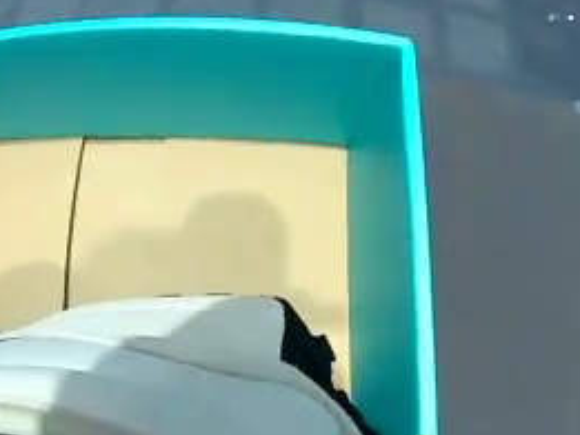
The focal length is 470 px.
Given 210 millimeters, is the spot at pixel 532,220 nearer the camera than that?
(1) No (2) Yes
(1)
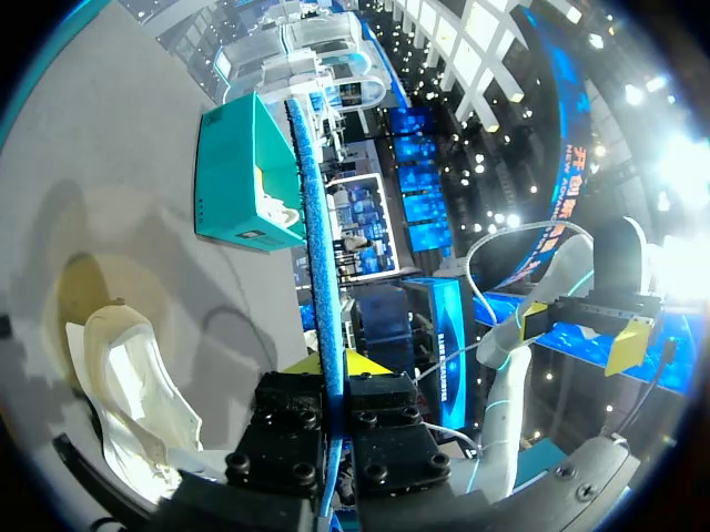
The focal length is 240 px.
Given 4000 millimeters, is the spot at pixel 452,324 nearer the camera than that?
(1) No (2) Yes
(2)
